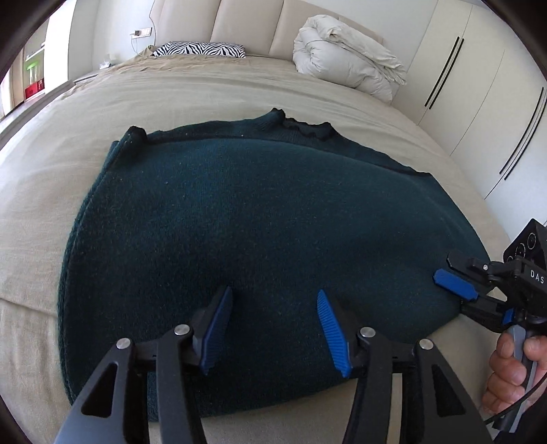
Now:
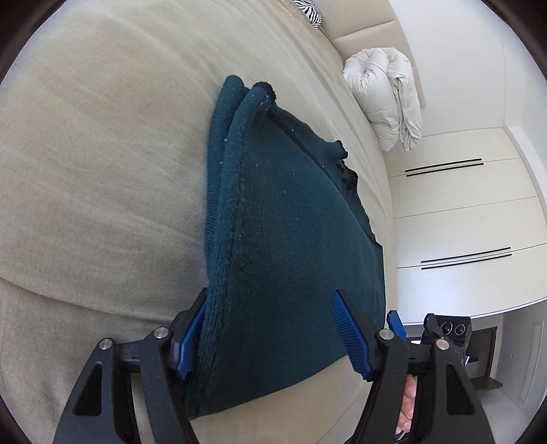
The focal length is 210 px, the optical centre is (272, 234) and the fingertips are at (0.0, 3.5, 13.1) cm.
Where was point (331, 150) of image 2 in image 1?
[262, 120]
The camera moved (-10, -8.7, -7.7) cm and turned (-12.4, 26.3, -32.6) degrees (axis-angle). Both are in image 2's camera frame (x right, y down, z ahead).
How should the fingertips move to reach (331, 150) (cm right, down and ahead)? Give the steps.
Same point in image 1: (262, 120)
Lens distortion: noticeable, but triangulation still works here
Corrected for the turn = (262, 120) rotated by (12.4, -26.3, 32.6) degrees = (250, 31)
Shift in y = 31 - 150 = -119 px
Pixels from centre = 31 - 234 = -203 px
Depth = (focal length * move down - pixels from centre * move ahead) / shift = (210 * (-8.7) - (-203) * (-7.7)) / (-119) = (-1827 - 1563.1) / (-119) = -3390.1 / (-119) = 28.5 cm
Right of the camera: about 8.7 cm
Down from the camera: about -12.5 cm
From the fingertips = (right, down, depth) - fingertips = (8.7, -12.5, 28.5) - (0.0, 3.5, 13.1) = (8.7, -16.0, 15.4) cm
Is that point where the fingertips would close? no
